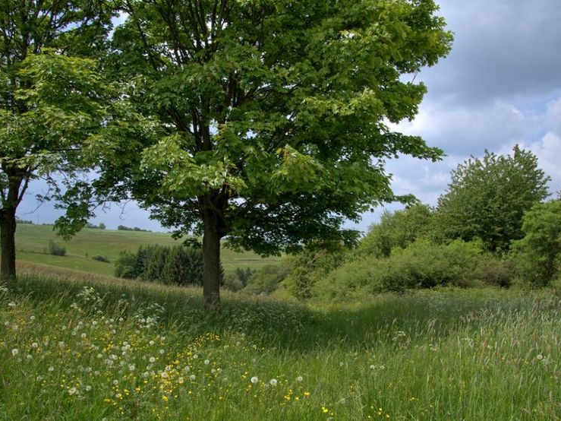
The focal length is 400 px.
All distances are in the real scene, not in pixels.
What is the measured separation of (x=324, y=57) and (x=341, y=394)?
5.60 meters

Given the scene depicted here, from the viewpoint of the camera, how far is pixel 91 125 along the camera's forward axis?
6.32 m

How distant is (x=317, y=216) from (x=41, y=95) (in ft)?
19.4

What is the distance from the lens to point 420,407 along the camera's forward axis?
11.8ft

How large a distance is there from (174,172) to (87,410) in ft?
11.0

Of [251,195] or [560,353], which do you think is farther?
[251,195]

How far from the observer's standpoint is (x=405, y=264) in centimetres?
2533

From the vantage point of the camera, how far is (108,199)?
28.3ft

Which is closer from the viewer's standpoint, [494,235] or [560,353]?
[560,353]

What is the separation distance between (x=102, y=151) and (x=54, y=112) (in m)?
1.02

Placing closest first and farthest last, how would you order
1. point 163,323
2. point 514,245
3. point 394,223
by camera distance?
point 163,323, point 514,245, point 394,223

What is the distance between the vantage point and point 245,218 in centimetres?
912

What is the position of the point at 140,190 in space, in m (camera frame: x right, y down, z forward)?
(-2.89, -0.41, 8.24)

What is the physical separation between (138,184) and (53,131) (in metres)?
2.17

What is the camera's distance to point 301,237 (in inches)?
386

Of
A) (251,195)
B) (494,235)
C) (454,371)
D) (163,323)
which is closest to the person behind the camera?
(454,371)

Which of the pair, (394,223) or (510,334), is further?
(394,223)

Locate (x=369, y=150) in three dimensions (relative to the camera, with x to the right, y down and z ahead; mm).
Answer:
(1974, -1326, 8943)

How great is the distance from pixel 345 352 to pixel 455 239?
29431mm

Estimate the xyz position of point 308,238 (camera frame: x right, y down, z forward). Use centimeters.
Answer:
(69, 70, 984)

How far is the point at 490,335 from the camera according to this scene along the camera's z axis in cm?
573

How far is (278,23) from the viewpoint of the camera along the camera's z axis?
8.19 metres

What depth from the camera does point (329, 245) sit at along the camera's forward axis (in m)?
10.3
